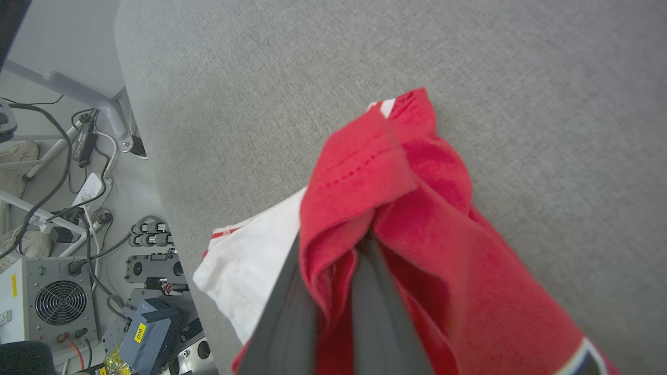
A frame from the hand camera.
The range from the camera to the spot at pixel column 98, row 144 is 88 cm.
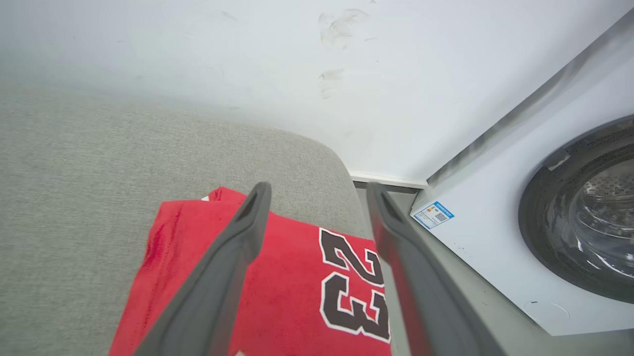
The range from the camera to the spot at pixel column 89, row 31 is 36 cm.
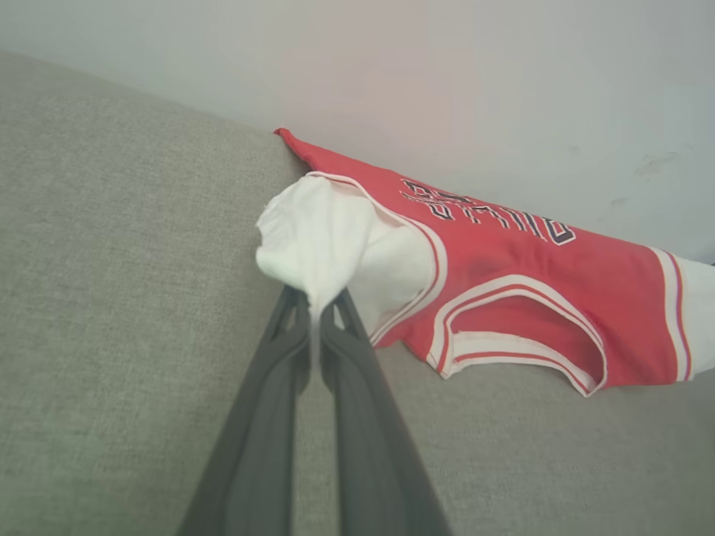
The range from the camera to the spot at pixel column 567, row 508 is 22 cm.
